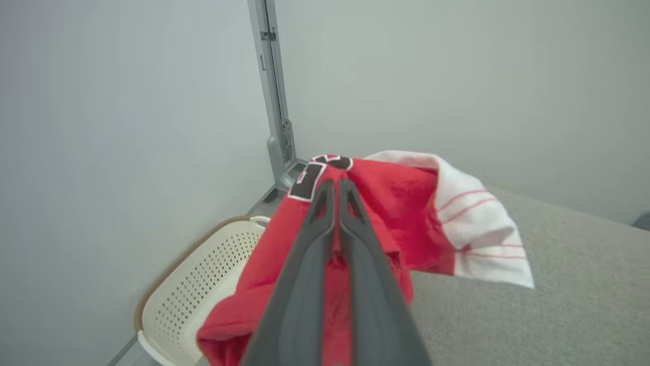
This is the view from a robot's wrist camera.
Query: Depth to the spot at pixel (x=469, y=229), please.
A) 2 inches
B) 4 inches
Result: B
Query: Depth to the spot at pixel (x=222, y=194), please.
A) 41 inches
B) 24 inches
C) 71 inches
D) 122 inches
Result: B
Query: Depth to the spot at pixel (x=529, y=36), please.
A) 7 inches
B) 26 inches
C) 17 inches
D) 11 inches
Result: C
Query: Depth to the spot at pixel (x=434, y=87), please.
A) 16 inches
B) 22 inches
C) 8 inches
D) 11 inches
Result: B
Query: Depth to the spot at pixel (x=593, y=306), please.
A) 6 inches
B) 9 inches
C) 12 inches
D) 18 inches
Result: B
